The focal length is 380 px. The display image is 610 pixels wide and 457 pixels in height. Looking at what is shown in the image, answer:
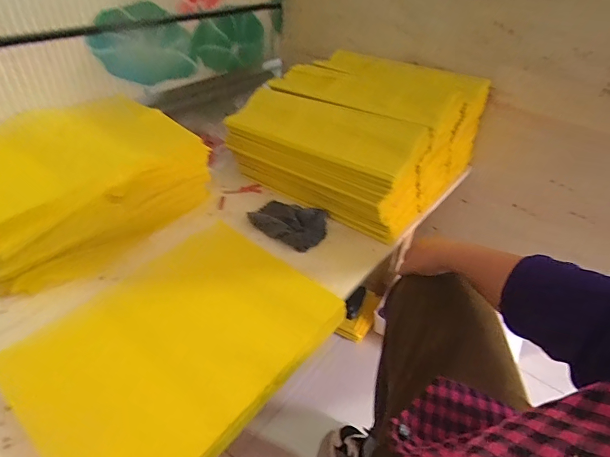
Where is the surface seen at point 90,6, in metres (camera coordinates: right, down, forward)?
(-0.409, -0.422, 0.725)

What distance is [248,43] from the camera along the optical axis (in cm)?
108.7

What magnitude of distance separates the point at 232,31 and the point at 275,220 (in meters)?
0.634

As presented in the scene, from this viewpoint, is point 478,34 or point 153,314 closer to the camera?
point 153,314

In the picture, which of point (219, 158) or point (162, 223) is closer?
point (162, 223)

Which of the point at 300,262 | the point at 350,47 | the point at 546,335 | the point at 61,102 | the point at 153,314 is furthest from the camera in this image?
the point at 350,47

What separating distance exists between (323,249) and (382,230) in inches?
4.55

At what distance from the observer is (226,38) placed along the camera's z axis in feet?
3.292

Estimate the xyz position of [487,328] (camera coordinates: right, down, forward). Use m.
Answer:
(0.258, 0.141, 0.536)

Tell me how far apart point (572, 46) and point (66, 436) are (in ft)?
3.601

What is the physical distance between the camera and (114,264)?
625 mm

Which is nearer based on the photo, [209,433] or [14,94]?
[209,433]

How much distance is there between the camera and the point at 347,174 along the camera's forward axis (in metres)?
0.642

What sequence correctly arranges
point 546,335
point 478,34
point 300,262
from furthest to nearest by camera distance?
1. point 478,34
2. point 300,262
3. point 546,335

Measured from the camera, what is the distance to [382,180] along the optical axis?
60.3cm

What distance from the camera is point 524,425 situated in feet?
0.781

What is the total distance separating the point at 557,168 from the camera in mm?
845

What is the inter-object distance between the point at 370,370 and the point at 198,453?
62.7 centimetres

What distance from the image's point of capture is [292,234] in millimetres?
668

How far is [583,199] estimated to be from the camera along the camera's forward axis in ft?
2.762

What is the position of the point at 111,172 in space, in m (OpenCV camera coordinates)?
(-0.303, -0.087, 0.595)

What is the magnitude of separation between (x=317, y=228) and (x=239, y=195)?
0.207m

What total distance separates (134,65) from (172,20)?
0.458 feet
